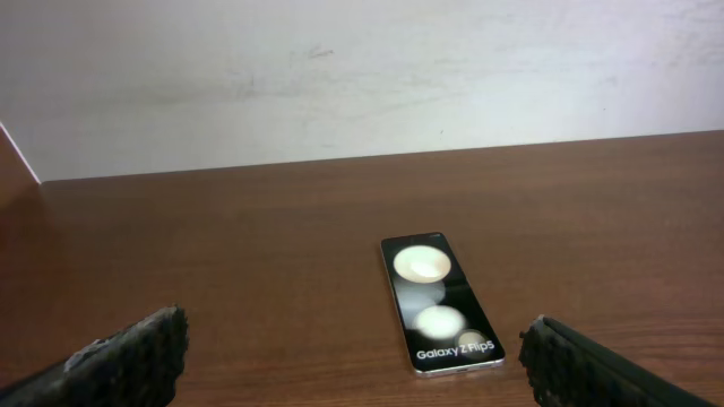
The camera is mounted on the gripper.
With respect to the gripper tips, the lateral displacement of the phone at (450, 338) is 69mm to the right.
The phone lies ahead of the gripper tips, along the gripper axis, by 141mm.
